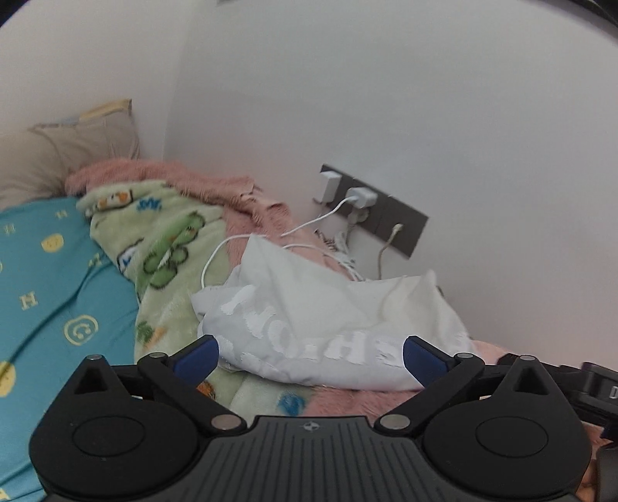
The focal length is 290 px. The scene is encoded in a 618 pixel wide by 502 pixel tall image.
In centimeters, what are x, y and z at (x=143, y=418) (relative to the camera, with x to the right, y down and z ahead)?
(-4.1, 3.6, 5.4)

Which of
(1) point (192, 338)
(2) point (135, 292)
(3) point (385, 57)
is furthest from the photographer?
(2) point (135, 292)

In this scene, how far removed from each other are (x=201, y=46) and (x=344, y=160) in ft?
2.719

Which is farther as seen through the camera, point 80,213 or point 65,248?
point 80,213

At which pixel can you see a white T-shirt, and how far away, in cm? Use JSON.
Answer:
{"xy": [321, 328], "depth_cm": 29.4}

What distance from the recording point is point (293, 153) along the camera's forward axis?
65.9 cm

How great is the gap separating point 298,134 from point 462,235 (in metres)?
0.431

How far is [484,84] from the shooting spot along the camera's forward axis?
0.340 m

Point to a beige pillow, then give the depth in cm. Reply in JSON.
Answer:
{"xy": [77, 151], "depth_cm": 69.8}

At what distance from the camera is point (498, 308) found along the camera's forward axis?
438 mm

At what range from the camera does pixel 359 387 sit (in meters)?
0.250

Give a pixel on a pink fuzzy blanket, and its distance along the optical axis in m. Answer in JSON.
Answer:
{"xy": [348, 400], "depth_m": 0.238}

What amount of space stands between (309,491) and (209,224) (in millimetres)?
514

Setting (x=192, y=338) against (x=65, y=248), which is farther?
(x=65, y=248)

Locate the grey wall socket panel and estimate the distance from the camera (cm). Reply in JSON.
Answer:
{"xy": [386, 212], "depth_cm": 54.1}

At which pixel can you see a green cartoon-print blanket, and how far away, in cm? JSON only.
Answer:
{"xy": [170, 247], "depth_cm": 46.8}

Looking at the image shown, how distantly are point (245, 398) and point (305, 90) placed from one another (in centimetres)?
63.3

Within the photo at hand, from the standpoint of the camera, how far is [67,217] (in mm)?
620

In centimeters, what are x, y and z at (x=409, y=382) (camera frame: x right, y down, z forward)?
(9.4, 11.0, 25.1)

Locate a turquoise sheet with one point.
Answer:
(50, 278)

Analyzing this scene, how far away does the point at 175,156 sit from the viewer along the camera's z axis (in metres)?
1.102

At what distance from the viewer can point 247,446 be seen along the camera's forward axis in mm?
51

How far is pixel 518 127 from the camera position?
0.330 m
